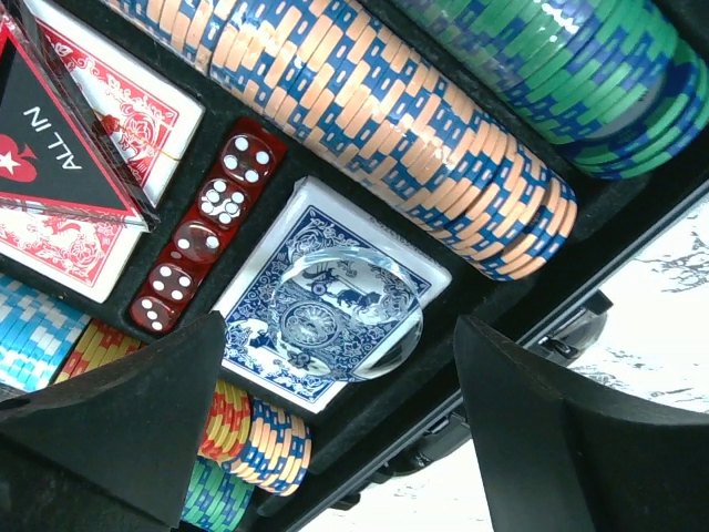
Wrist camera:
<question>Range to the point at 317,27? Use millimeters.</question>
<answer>103 mm</answer>
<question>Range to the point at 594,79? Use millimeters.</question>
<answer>106 mm</answer>
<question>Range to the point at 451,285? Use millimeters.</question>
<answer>162 mm</answer>
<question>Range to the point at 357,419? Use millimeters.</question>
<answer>180 mm</answer>
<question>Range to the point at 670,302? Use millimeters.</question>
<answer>197 mm</answer>
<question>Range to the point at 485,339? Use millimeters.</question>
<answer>114 mm</answer>
